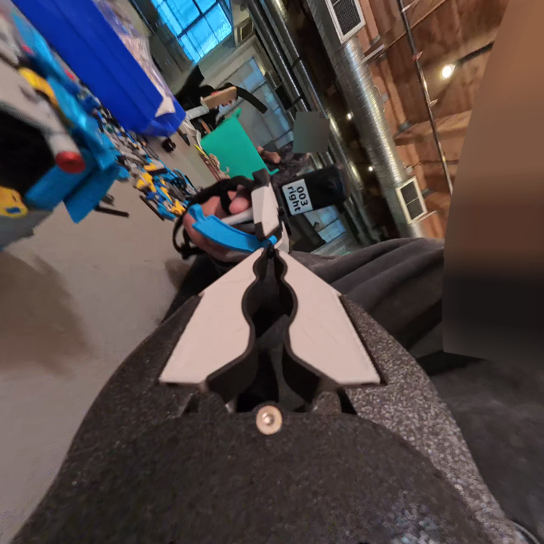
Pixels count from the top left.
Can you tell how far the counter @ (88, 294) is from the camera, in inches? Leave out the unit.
7.2
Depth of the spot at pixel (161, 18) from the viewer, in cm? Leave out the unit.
448.8
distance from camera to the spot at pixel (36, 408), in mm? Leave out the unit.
119
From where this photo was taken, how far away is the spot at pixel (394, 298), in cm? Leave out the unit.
28.3
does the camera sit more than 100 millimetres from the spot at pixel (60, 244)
yes
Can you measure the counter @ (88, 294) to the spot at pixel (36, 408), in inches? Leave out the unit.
3.4
